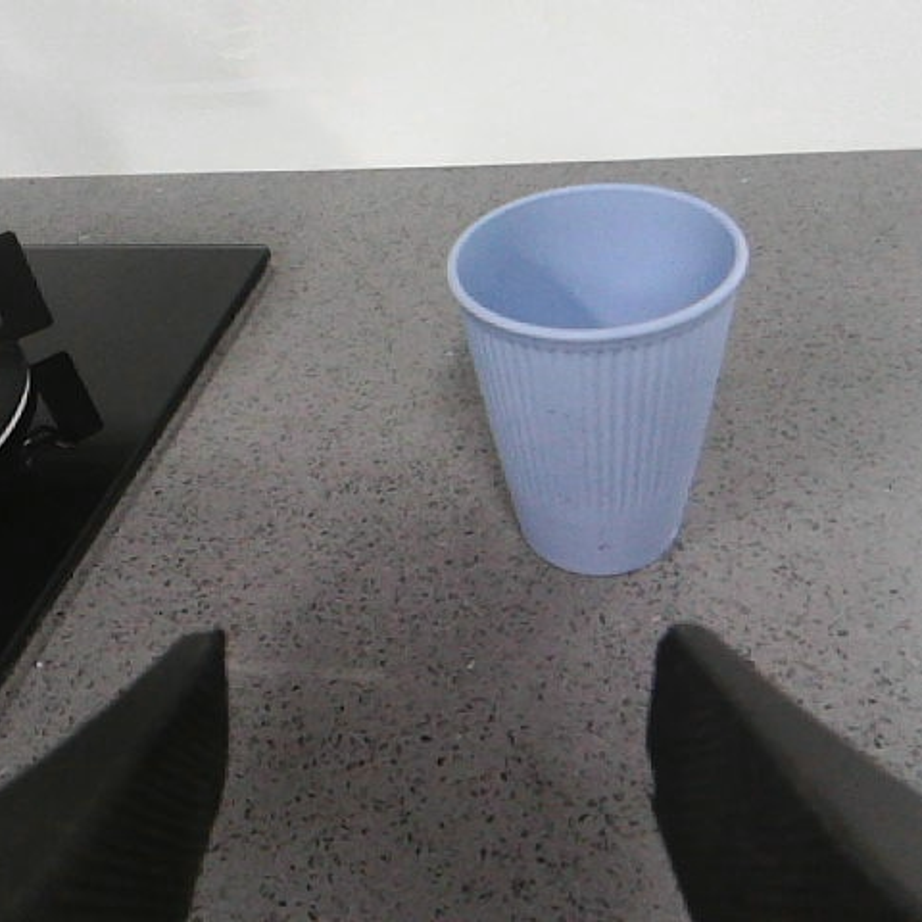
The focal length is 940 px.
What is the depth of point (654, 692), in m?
0.116
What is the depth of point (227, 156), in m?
0.589
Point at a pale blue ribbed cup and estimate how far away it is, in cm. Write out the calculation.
Location: (594, 292)
Endpoints: (575, 187), (675, 534)
Size in pixels = sqrt((675 - 575)^2 + (534 - 187)^2) = 361 px
Actual size: about 11.6 cm
Distance from the camera = focal length * actual size / size in pixels = 940 * 11.6 / 361 = 30.2 cm
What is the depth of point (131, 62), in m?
0.555
